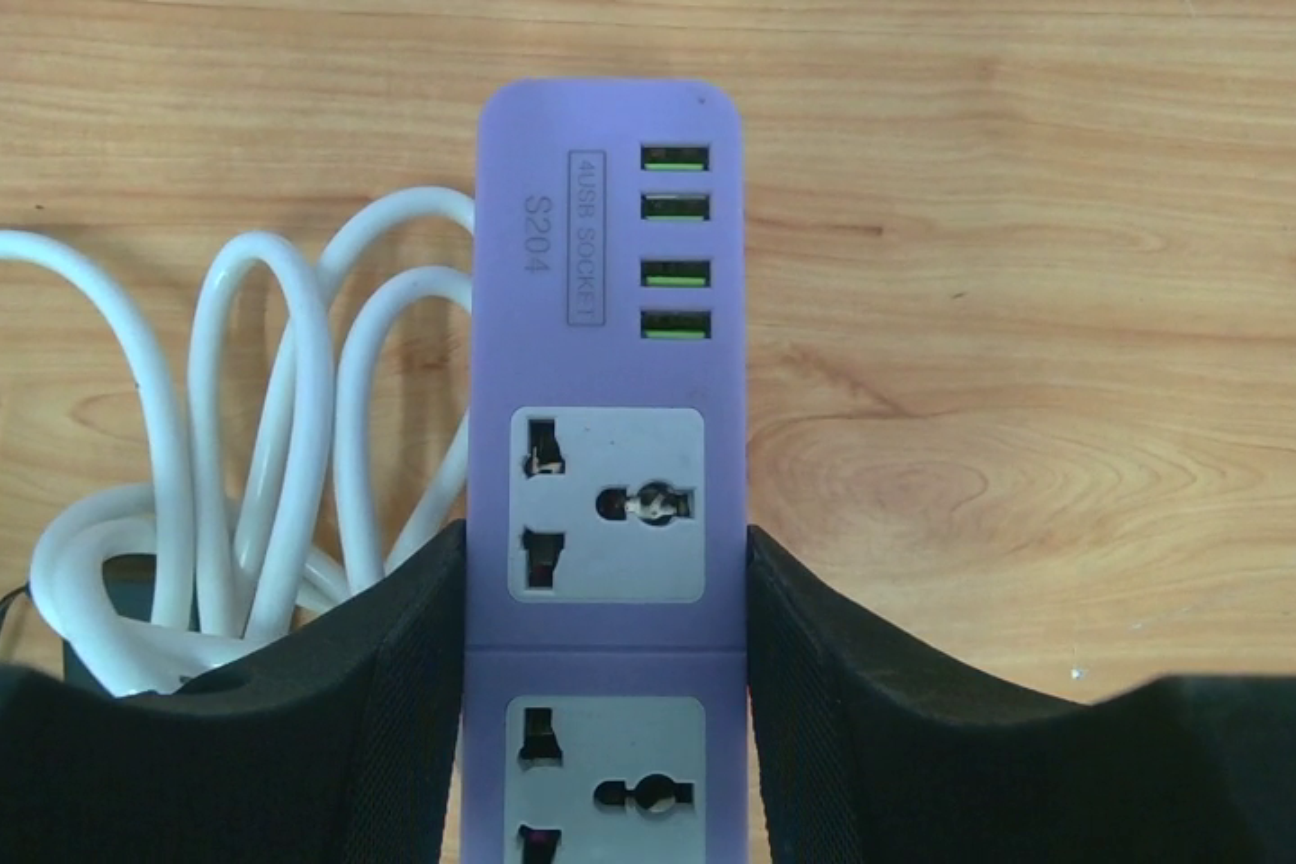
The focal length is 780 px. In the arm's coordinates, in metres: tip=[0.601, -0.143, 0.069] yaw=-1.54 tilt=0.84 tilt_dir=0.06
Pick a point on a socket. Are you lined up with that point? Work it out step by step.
Socket: pixel (609, 468)
Spot straight below the gripper: (611, 536)
Gap right in the image ≈ 0.000 m
Gap up in the image ≈ 0.015 m
Image right, in the arm's axes = (cos(yaw), sin(yaw)) = (cos(-1.54), sin(-1.54)) = (0.031, -1.000)
Image up, in the arm's axes = (-sin(yaw), cos(yaw)) = (1.000, 0.031)
Move = gap right × image right + gap up × image up = 0.000 × (0.031, -1.000) + 0.015 × (1.000, 0.031) = (0.015, 0.000) m
Target = tip + move = (0.601, -0.143) + (0.015, 0.000) = (0.616, -0.143) m
Length of the move = √(0.015² + 0.000²) = 0.015 m
Lined up (within 0.02 m)? 0.015 < 0.02, so yes
